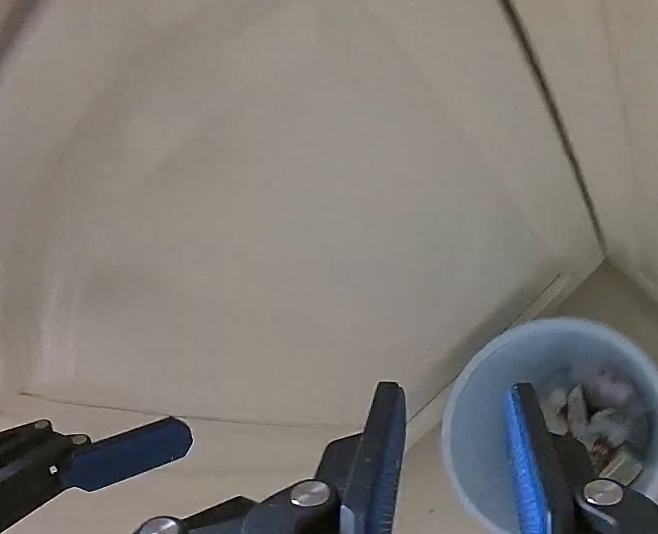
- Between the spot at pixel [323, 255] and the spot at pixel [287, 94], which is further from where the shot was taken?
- the spot at pixel [323, 255]
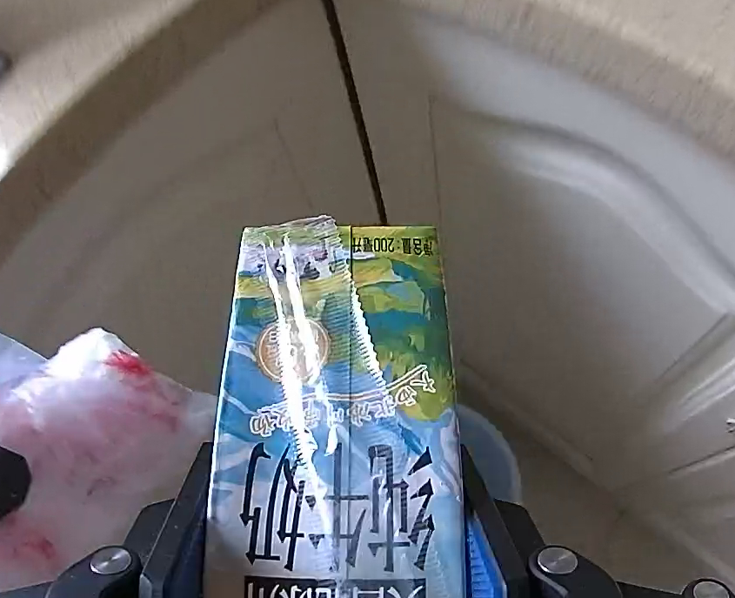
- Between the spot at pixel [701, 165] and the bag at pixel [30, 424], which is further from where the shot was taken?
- the spot at pixel [701, 165]
